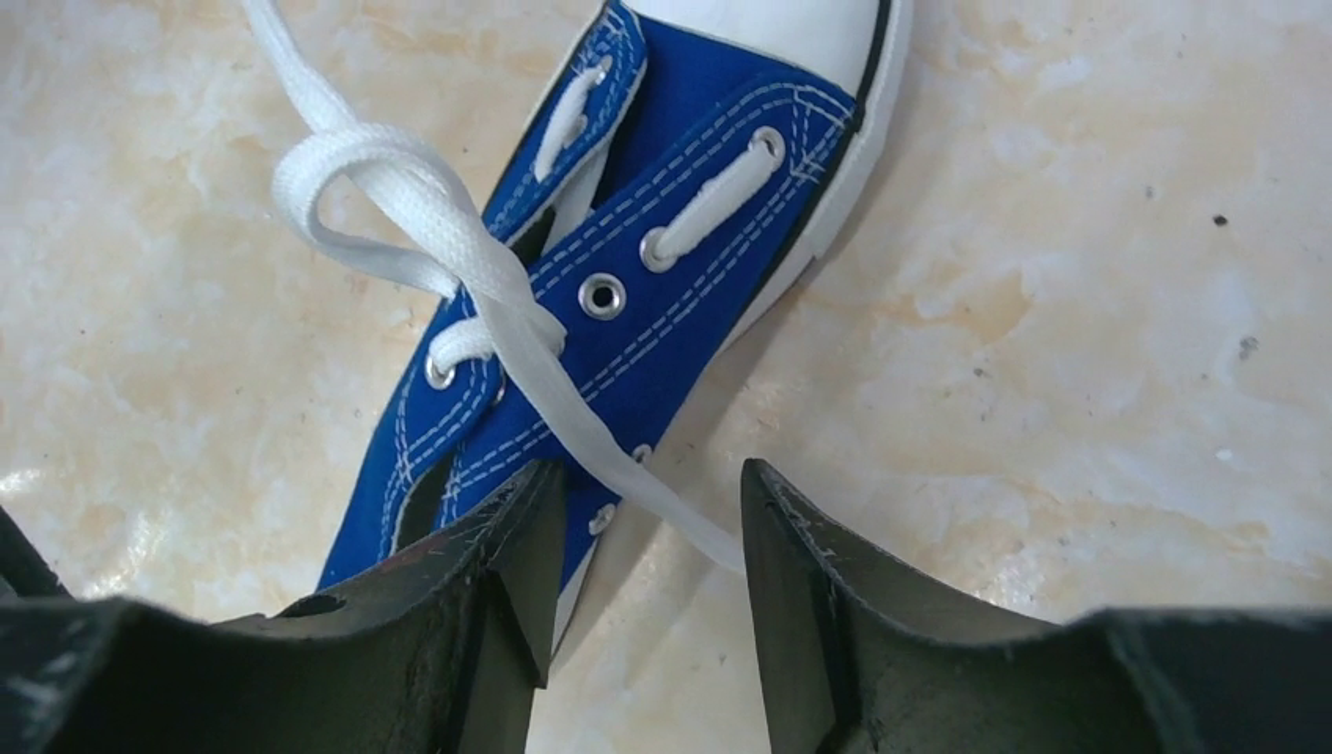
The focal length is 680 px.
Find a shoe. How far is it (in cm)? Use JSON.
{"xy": [701, 148], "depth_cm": 14.4}
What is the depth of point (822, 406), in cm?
18.8
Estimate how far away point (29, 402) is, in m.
0.272
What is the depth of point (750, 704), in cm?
18.7
